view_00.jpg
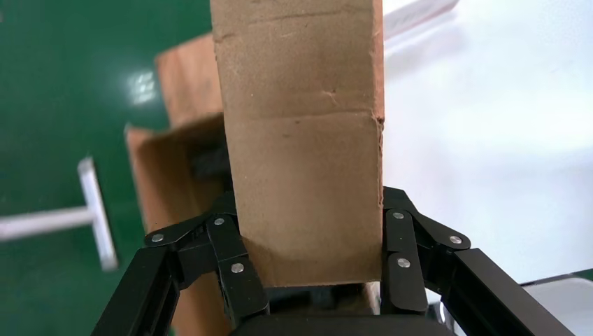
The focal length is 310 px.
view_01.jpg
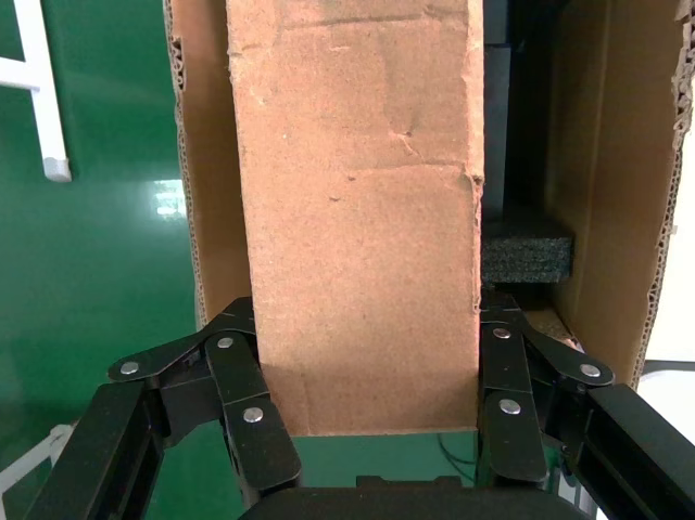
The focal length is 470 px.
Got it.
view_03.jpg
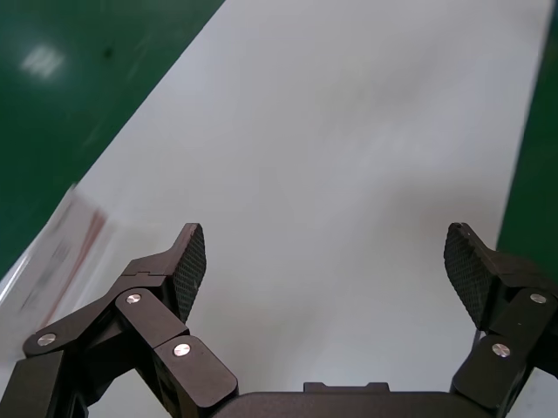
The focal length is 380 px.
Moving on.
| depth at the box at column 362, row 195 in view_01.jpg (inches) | 4.3 |
